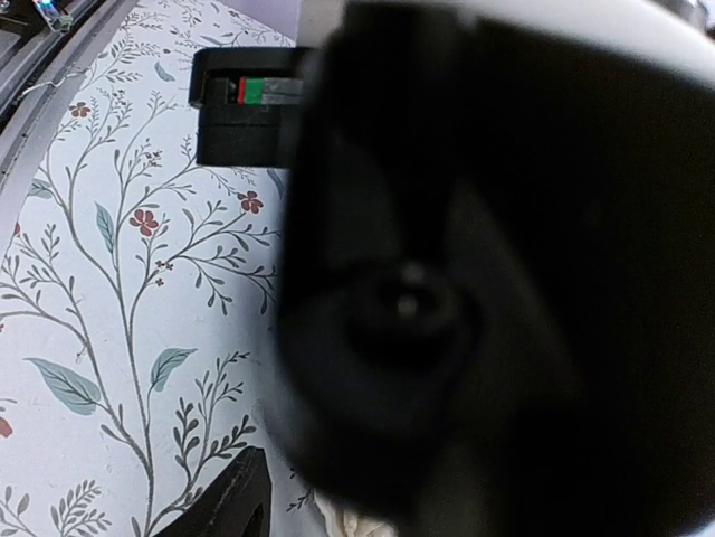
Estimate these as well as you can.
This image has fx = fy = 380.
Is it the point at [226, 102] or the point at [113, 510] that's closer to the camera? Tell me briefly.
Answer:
The point at [226, 102] is nearer the lens.
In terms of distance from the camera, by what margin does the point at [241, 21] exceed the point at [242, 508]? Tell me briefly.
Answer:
Just about 324 mm.
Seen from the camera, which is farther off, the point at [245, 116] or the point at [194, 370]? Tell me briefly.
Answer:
It's the point at [194, 370].
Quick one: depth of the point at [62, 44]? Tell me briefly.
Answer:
Looks like 200 mm.
